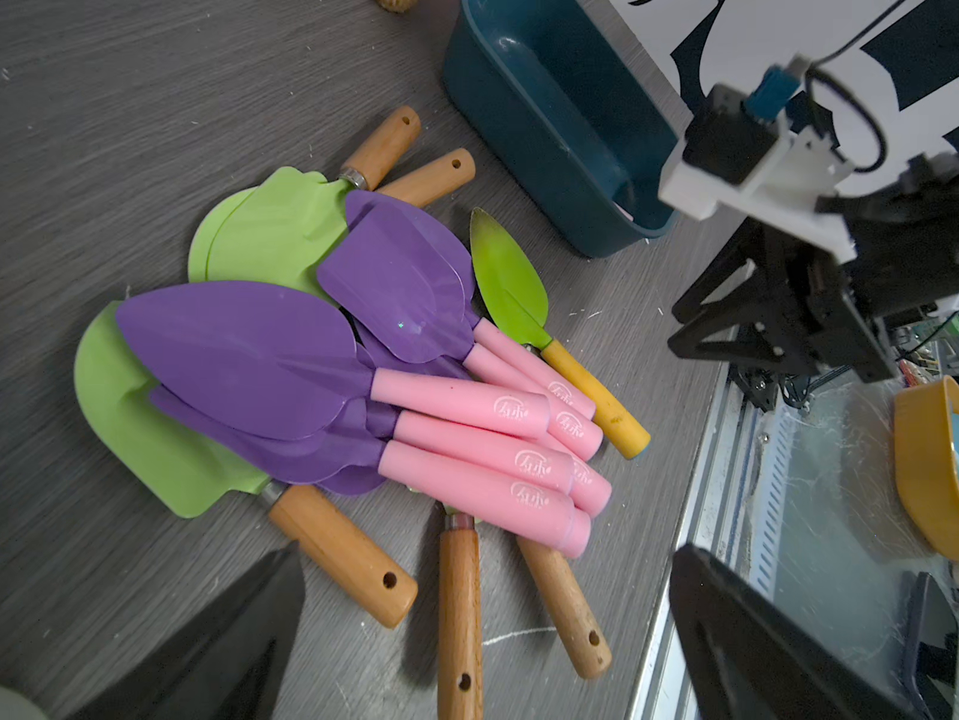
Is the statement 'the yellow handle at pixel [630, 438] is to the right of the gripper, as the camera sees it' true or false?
true
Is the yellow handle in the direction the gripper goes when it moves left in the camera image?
no
